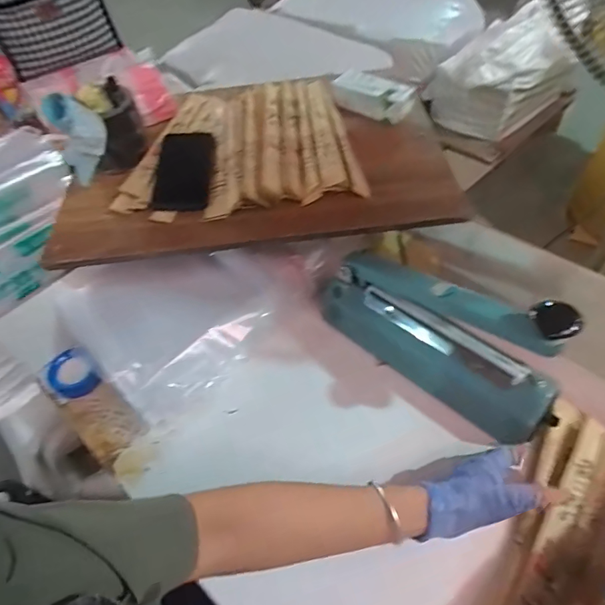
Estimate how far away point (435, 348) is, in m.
0.514
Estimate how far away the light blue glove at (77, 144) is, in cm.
63.1
